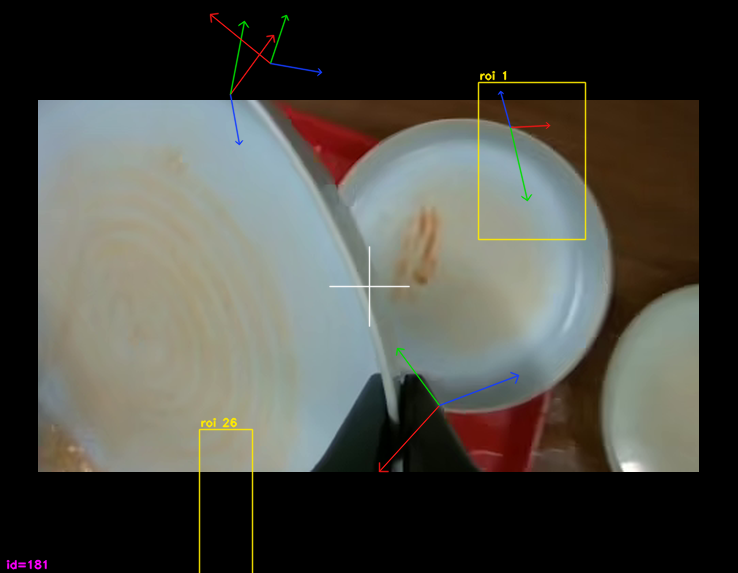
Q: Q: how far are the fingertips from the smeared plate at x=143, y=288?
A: 8 centimetres
